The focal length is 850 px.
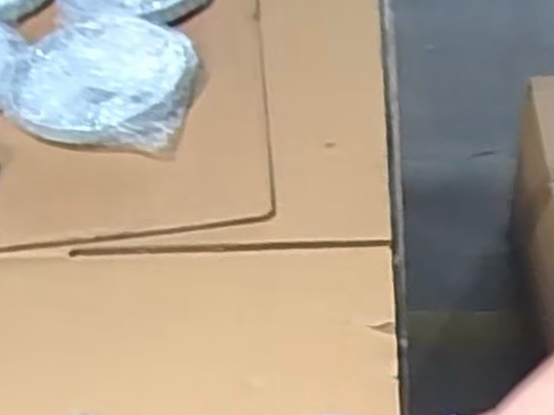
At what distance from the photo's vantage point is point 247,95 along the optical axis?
2.630 feet

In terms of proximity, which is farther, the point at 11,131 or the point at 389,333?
the point at 11,131

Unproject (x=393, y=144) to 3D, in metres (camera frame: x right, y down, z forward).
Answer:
(0.089, -0.048, 0.645)

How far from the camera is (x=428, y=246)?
1503 mm

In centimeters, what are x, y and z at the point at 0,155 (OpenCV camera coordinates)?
(-21.1, -4.0, 66.6)

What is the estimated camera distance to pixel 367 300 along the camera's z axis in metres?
0.54

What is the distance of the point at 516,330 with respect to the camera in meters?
1.40

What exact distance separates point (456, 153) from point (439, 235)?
0.25 meters

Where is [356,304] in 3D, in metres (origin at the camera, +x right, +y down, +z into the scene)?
(0.050, 0.061, 0.534)

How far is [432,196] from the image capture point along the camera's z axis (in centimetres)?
160.8

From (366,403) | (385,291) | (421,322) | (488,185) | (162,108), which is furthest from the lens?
(488,185)

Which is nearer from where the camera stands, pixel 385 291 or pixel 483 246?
pixel 385 291

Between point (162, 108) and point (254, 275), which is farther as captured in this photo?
point (162, 108)

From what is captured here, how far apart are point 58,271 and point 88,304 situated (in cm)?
3.8

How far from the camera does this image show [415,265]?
1.47 metres

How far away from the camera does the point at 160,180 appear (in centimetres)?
63.8

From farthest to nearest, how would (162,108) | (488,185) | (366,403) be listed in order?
(488,185)
(162,108)
(366,403)

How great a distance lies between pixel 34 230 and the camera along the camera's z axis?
614 millimetres

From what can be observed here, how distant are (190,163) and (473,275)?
781 millimetres

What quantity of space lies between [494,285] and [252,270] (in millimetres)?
968

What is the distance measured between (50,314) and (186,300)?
86 mm

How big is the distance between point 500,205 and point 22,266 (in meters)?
1.15

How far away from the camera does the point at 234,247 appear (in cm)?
57.8
